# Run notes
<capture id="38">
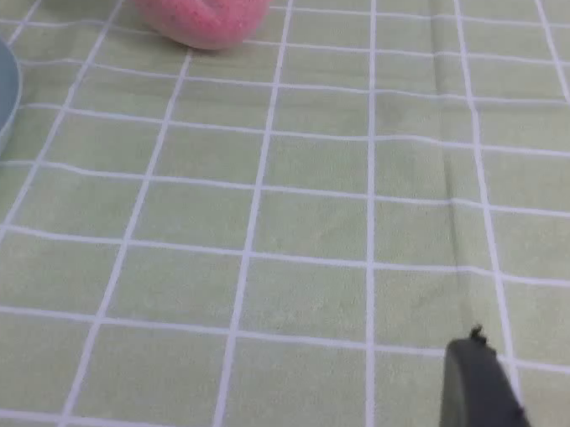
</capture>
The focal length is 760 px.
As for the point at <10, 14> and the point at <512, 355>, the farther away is the point at <10, 14>.
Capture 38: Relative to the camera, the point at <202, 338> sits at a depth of 0.262 m.
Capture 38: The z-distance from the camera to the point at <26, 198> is 0.309 m.
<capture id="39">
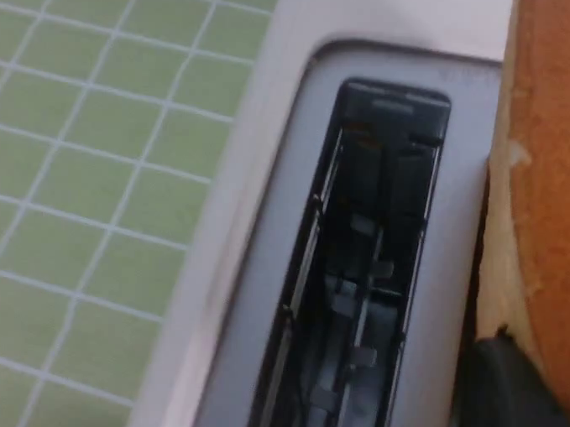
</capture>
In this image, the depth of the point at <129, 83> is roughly 0.435 m.
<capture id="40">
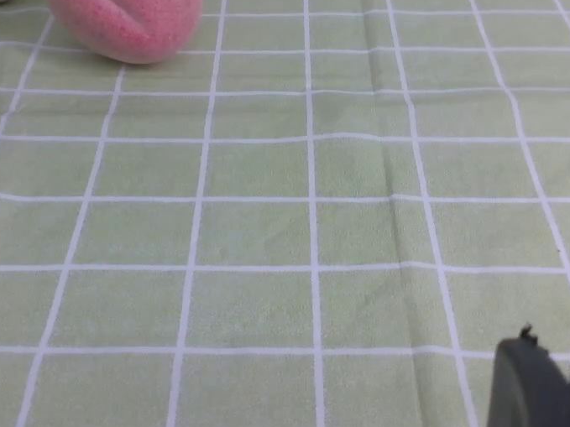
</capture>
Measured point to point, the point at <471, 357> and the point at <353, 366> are 0.040 m apart.
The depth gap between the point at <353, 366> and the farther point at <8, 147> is 0.086 m.
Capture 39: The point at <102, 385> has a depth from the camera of 0.346 m.
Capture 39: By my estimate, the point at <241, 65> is 0.436 m from the camera.
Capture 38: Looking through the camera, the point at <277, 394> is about 0.247 m away.
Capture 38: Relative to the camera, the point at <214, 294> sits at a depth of 0.276 m.
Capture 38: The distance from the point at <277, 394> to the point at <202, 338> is 0.034 m.
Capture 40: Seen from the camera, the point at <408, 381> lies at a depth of 0.252 m.
